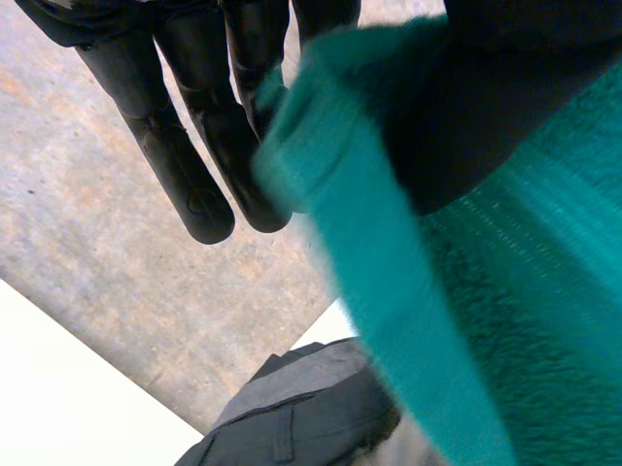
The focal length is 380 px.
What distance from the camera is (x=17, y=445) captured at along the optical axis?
46.1 cm

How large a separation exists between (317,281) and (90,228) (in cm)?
37.3

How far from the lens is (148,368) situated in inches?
24.51

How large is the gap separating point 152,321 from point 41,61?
16.73 inches

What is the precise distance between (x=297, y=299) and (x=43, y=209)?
0.42m

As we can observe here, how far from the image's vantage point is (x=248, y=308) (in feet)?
2.13

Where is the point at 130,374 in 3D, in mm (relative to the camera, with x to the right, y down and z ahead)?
(-295, 225, 617)

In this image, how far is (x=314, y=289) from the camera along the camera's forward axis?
0.67 m

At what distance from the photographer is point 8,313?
21.29 inches

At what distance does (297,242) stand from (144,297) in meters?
0.27

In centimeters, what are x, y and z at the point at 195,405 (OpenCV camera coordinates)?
(-19.7, 28.7, 64.3)

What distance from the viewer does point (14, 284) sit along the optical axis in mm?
572

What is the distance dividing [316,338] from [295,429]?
323mm

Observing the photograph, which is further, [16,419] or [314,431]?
[16,419]

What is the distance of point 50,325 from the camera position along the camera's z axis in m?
0.56

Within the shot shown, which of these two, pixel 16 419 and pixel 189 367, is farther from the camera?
pixel 189 367

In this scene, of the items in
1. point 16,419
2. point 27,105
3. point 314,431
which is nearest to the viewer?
point 314,431

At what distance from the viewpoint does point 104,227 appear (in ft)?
1.94

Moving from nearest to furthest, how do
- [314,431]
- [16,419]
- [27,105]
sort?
[314,431], [16,419], [27,105]

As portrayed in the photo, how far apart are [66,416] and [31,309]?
0.17m

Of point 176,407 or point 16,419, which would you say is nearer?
point 16,419

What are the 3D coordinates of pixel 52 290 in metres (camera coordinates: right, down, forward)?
(-0.400, 0.084, 0.585)

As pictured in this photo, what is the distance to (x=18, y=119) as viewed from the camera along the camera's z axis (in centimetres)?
55.6
